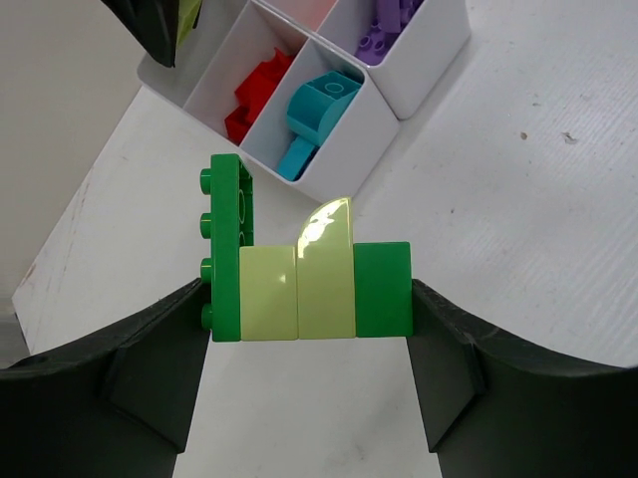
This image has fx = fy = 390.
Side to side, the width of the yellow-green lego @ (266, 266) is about 0.7 inches.
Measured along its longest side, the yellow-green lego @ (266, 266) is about 1.2 inches.
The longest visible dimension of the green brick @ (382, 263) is 1.2 inches.
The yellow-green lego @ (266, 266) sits 5.0 inches from the camera.
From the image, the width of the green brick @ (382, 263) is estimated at 0.7 inches.
